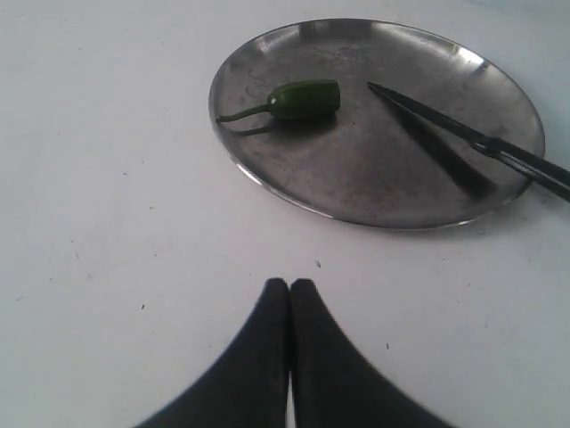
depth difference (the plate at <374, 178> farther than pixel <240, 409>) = 23.7 cm
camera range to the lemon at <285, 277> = Not in the image
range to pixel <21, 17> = 42.7 cm
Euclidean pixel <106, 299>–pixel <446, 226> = 19.6 cm
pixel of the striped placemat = Not in this picture
